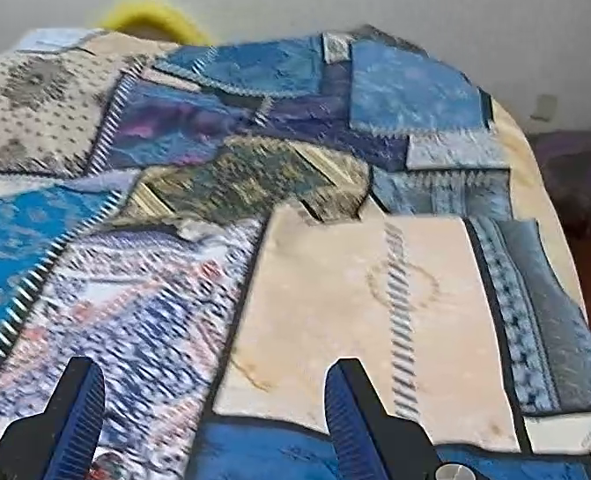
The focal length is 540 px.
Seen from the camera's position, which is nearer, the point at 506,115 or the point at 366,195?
the point at 366,195

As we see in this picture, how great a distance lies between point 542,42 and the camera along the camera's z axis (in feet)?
4.857

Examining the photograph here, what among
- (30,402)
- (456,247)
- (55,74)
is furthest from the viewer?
(55,74)

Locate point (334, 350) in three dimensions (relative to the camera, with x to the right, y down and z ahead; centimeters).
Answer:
(2.4, 6.5, 31.8)

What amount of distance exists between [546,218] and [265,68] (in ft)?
1.584

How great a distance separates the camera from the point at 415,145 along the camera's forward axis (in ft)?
2.154

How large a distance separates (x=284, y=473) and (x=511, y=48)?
1592mm

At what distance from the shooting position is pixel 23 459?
0.241 feet

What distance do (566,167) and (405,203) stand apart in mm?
1131

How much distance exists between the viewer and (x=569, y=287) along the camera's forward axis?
0.456 meters

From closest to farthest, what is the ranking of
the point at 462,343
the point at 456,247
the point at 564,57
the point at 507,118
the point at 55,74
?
the point at 462,343
the point at 456,247
the point at 55,74
the point at 507,118
the point at 564,57

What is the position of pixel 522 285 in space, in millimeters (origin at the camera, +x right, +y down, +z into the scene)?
(166, 33, 371)

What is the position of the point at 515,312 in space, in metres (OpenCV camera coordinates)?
(0.151, 0.048, 0.348)

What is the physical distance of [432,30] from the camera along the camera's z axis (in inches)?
57.93

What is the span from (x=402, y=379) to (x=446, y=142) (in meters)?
0.429

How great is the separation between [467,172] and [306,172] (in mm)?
192

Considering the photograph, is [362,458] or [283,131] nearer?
[362,458]

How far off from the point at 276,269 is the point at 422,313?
0.332ft

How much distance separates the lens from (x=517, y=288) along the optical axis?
368 millimetres

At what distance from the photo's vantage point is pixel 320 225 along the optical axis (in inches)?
17.01

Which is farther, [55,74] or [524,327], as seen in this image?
[55,74]

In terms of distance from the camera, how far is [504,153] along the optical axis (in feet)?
2.108

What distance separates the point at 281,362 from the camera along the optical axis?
0.300m
